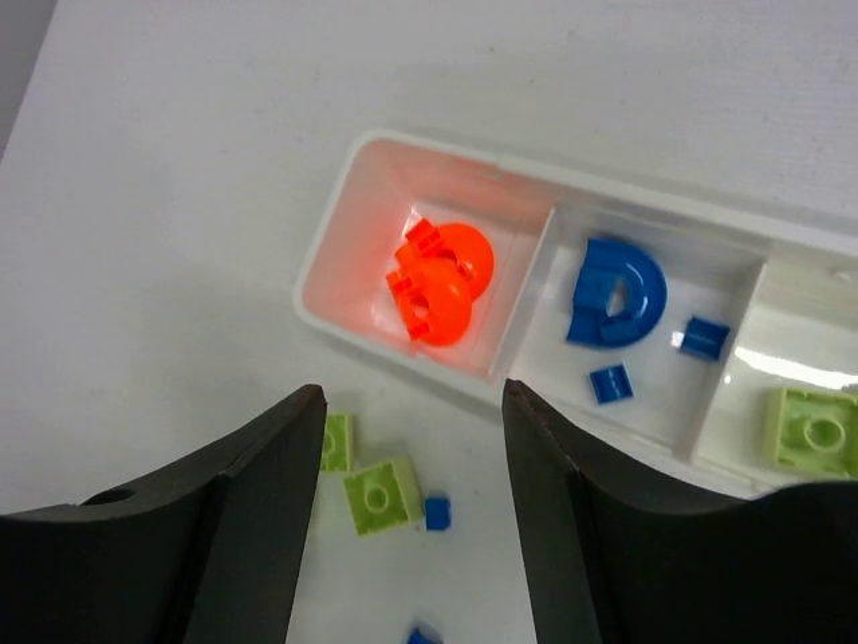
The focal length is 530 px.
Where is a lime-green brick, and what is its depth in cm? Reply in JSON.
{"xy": [382, 493], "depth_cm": 26.5}
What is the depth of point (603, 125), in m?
0.27
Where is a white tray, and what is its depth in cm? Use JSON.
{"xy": [772, 278], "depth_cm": 21.2}
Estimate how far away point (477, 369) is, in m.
0.28
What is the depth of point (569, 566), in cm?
8.0
